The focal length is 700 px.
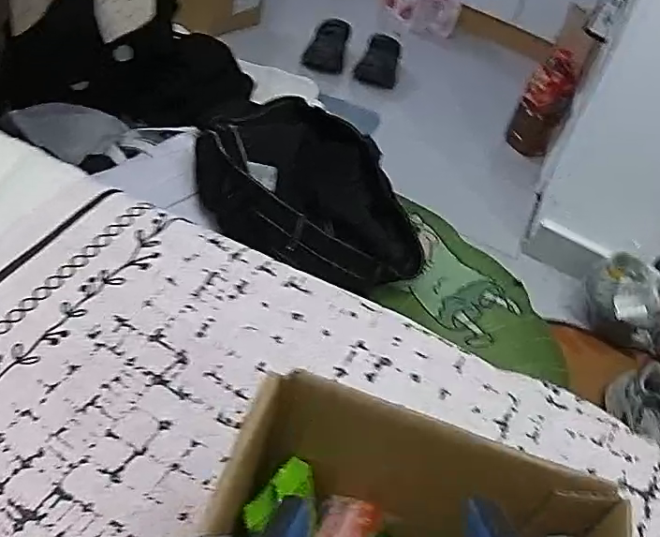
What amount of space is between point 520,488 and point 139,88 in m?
1.250

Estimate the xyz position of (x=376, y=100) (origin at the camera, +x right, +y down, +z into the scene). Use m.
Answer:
(0.115, -0.434, 1.763)

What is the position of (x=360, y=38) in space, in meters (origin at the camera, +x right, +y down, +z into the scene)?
(0.086, -0.712, 2.080)

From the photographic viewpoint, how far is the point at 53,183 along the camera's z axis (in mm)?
474

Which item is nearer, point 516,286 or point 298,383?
point 298,383

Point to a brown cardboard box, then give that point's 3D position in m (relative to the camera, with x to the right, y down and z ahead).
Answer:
[426,442], at (0.038, 0.069, 0.270)

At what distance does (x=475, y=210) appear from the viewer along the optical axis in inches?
58.56

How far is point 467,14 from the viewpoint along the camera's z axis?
235.8 cm

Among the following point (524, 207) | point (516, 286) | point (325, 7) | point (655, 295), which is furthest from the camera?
point (325, 7)

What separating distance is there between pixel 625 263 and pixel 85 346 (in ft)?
3.496

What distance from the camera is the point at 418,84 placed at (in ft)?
6.272

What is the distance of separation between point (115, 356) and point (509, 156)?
1479 millimetres

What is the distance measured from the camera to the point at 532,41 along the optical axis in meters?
2.311

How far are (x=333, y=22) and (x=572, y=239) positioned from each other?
0.914 meters

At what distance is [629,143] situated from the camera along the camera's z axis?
123.2cm

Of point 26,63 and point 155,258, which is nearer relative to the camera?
point 155,258

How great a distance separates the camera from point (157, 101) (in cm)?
133.6

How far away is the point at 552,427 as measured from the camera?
0.401 metres

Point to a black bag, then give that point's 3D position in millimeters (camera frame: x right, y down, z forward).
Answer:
[304,199], at (-38, -103, 1030)

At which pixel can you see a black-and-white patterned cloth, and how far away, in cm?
[23,395], 34.4 cm
